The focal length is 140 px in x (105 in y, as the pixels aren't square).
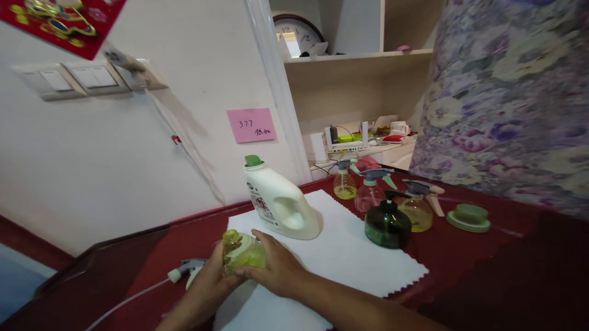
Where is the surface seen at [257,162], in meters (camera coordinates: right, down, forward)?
(-0.079, -0.010, 0.355)

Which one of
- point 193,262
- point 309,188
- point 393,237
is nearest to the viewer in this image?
point 393,237

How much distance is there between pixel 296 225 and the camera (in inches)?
14.18

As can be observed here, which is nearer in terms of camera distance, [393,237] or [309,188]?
[393,237]

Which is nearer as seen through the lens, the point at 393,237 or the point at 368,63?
the point at 393,237

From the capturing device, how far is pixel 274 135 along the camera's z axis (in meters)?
0.527

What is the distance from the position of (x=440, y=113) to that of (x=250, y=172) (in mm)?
612

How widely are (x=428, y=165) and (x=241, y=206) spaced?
75.6 cm

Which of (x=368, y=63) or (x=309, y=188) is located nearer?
(x=309, y=188)

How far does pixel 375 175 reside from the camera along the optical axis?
0.369 meters

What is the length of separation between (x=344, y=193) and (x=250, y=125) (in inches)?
17.87

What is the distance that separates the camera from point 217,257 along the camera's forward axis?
0.271 m

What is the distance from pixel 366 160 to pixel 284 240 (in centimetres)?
57.8

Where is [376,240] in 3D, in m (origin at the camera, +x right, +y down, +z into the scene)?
(0.189, 0.216, 0.315)

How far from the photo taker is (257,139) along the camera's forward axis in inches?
20.20

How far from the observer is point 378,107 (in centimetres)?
109.4

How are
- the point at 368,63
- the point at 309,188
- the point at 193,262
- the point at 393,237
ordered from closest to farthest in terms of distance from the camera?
the point at 393,237 → the point at 193,262 → the point at 309,188 → the point at 368,63

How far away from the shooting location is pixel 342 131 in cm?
91.7

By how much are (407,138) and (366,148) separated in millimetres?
234

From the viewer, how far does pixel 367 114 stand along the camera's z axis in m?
1.073

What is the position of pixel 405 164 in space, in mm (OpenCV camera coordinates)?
(679, -6, 848)

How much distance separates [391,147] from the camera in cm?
77.1

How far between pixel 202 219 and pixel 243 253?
33.4cm
